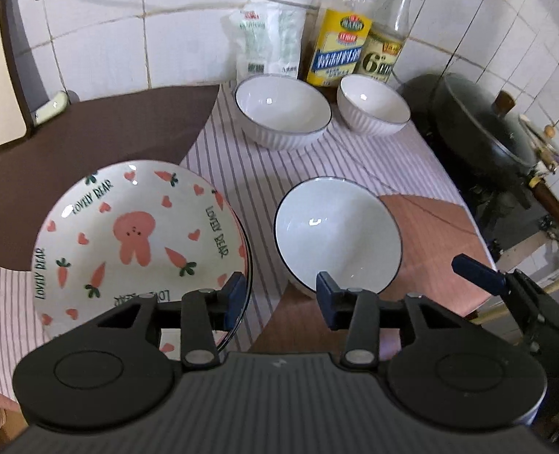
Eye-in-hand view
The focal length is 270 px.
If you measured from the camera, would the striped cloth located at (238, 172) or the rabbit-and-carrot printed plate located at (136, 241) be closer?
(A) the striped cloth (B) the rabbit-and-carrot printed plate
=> B
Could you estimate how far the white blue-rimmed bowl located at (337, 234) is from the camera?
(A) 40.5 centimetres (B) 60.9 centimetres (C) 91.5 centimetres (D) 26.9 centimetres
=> D
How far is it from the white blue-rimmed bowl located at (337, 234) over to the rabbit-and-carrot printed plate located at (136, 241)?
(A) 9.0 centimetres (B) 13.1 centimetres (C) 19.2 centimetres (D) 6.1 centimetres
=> C
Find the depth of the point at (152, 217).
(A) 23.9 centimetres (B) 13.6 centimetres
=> A
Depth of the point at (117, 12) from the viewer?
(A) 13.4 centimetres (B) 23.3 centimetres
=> B
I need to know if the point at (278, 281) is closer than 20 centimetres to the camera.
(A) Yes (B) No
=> B
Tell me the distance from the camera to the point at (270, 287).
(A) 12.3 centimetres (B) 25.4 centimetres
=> B
